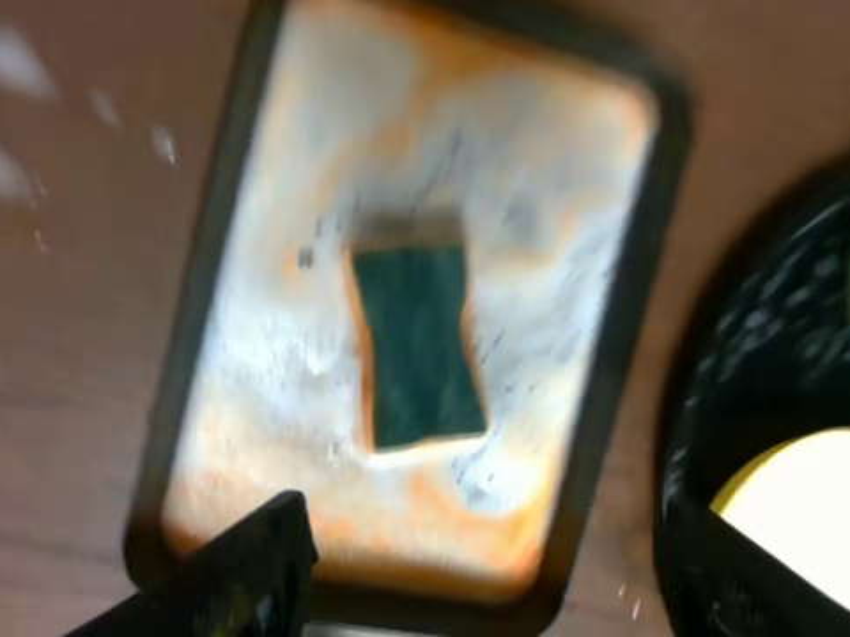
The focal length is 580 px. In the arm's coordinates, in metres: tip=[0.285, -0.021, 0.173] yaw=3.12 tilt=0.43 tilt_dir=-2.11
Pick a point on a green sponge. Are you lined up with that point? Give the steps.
Green sponge: at (411, 276)
Where the gripper would land: (402, 368)
Offset right in the picture ≈ 0.004 m
Offset up in the picture ≈ 0.039 m
Picture right, in the arm's axes = (cos(yaw), sin(yaw)) = (cos(3.12), sin(3.12)) = (-1.000, 0.022)
Picture up, in the arm's axes = (-sin(yaw), cos(yaw)) = (-0.022, -1.000)
Move = offset right × picture right + offset up × picture up = 0.004 × (-1.000, 0.022) + 0.039 × (-0.022, -1.000) = (-0.005, -0.039) m
New position = tip + move = (0.285, -0.021) + (-0.005, -0.039) = (0.280, -0.060) m
Distance to move = √((-0.005)² + (-0.039)²) = 0.039 m
Lined up (within 0.02 m)? 0.039 ≥ 0.02, so no
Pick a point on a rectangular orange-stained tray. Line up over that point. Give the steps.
Rectangular orange-stained tray: at (473, 112)
Where the gripper would land: (402, 368)
Offset right in the picture ≈ 0.034 m
Offset up in the picture ≈ 0.113 m
Picture right, in the arm's axes = (cos(yaw), sin(yaw)) = (cos(3.12), sin(3.12)) = (-1.000, 0.022)
Picture up, in the arm's axes = (-sin(yaw), cos(yaw)) = (-0.022, -1.000)
Move = offset right × picture right + offset up × picture up = 0.034 × (-1.000, 0.022) + 0.113 × (-0.022, -1.000) = (-0.036, -0.112) m
New position = tip + move = (0.285, -0.021) + (-0.036, -0.112) = (0.249, -0.133) m
Distance to move = √((-0.036)² + (-0.112)²) = 0.118 m
Lined up to begin with (within 0.02 m)? 0.118 ≥ 0.02, so no
